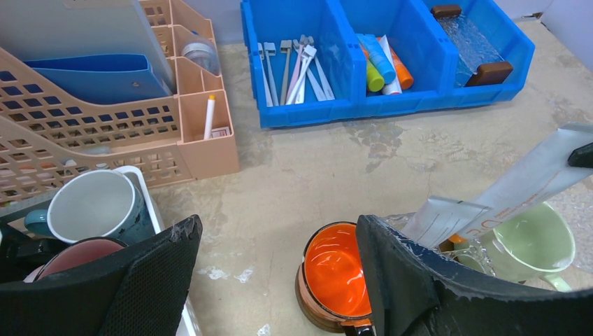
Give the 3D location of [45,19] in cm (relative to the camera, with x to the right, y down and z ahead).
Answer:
(-24.8, -14.7, 29.0)

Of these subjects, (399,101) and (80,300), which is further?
(399,101)

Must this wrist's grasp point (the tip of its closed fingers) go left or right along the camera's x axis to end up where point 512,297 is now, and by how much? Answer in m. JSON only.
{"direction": "right", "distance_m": 0.042}

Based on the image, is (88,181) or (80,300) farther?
(88,181)

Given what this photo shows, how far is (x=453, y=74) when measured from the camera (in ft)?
1.557

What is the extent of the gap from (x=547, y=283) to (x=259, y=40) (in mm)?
570

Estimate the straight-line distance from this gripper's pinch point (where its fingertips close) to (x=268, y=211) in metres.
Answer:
0.279

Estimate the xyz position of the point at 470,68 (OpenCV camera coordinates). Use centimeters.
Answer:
(29.0, -17.5, 51.0)

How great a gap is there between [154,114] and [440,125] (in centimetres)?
46.6

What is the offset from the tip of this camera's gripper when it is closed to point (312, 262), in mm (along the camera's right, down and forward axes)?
(21, 81, 200)

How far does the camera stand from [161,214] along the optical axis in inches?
16.10

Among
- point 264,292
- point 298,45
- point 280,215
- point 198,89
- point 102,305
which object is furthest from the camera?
point 298,45

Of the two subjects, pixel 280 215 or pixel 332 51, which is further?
pixel 332 51

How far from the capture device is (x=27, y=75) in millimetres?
324

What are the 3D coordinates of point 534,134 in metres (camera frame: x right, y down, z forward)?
(0.420, -0.065, 0.534)

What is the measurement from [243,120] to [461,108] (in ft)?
1.304

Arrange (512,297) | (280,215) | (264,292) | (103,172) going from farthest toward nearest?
(280,215) > (264,292) > (103,172) > (512,297)

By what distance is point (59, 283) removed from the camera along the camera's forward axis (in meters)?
0.066

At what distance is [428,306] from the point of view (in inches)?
3.10

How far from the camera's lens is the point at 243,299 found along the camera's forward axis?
36.2 cm

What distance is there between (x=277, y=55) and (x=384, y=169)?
0.303 metres

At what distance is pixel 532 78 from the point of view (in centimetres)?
61.4

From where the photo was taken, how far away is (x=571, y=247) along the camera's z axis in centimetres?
30.3

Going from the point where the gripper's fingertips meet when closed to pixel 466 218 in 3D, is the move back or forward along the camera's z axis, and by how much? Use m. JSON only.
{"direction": "forward", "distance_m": 0.101}

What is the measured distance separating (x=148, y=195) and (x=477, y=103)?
1.779ft

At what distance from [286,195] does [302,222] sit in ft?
0.155

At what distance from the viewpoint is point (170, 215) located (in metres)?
0.410
